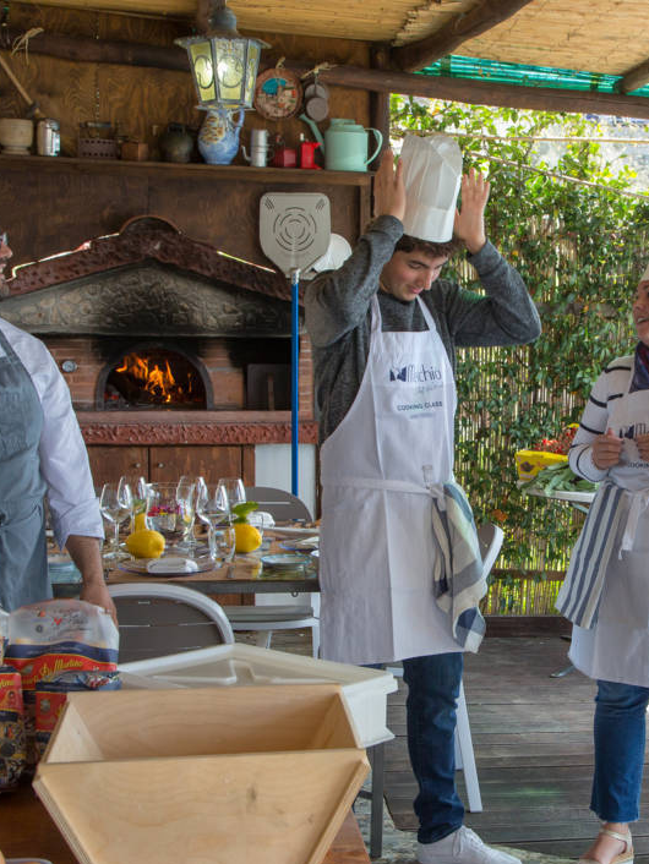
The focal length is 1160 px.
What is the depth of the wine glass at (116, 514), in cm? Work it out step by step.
Opposite edges: (108, 483), (115, 551)
Real size: about 23.2 cm
Size in pixels = sqrt((115 - 108)^2 + (551 - 483)^2) = 68 px
Depth = focal length * real size / size in pixels = 1160 * 23.2 / 68 = 395.8 cm
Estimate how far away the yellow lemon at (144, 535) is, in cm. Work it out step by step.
Opposite edges: (144, 513), (144, 559)
Real size: about 14.2 cm
Size in pixels = 559 - 513 = 46 px
Depth = focal length * real size / size in pixels = 1160 * 14.2 / 46 = 358.1 cm
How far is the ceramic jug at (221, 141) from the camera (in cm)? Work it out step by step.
Opposite edges: (221, 110), (221, 165)
Real size: about 29.3 cm
Size in pixels = 165 - 110 = 55 px
Depth = focal length * real size / size in pixels = 1160 * 29.3 / 55 = 618.0 cm
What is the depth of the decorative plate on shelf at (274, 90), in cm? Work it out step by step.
Opposite edges: (278, 67), (278, 120)
Real size: about 28.6 cm
Size in pixels = 120 - 67 = 53 px
Depth = focal length * real size / size in pixels = 1160 * 28.6 / 53 = 626.0 cm
